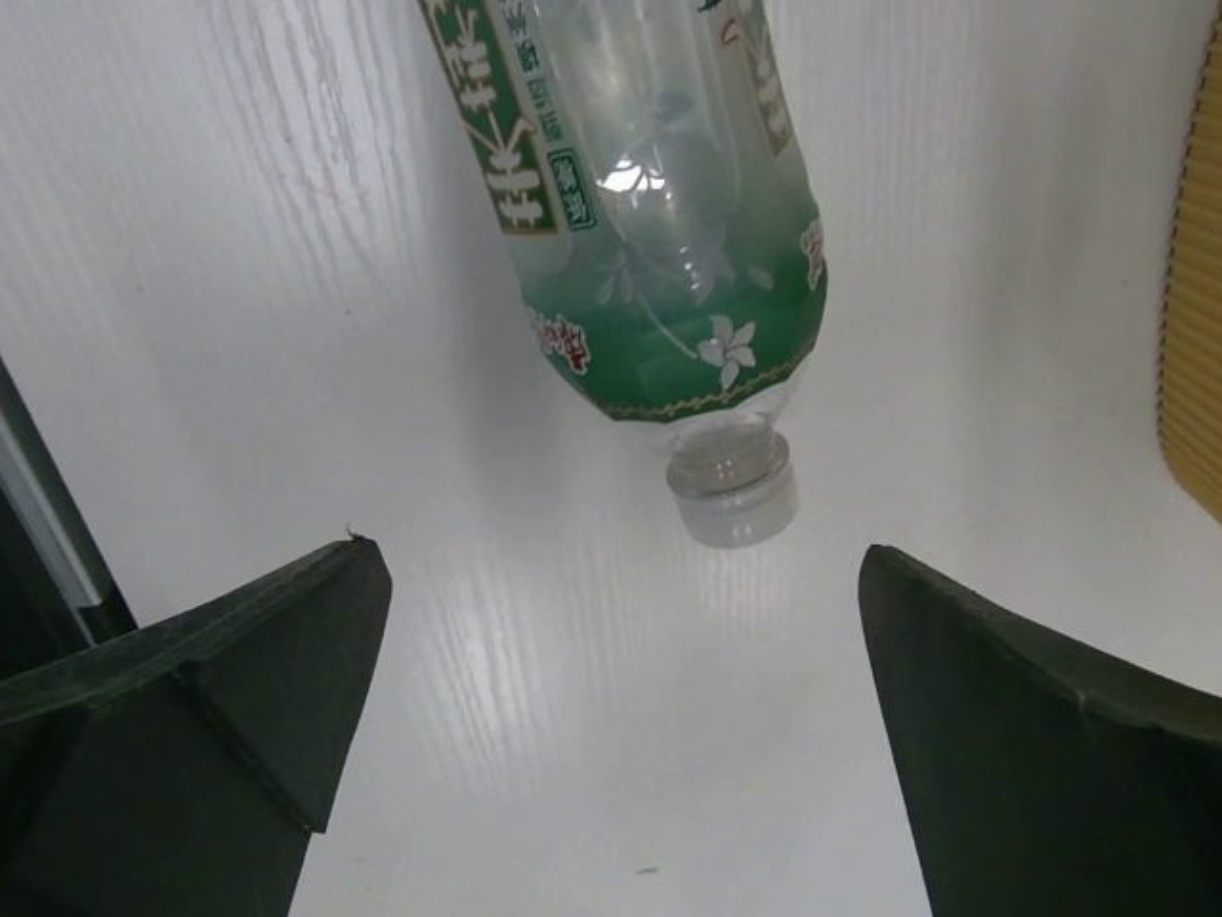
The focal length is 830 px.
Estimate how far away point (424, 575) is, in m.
0.256
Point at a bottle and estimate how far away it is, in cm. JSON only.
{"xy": [619, 100], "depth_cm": 13.8}
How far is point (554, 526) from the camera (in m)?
0.252
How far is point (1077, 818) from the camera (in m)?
0.074
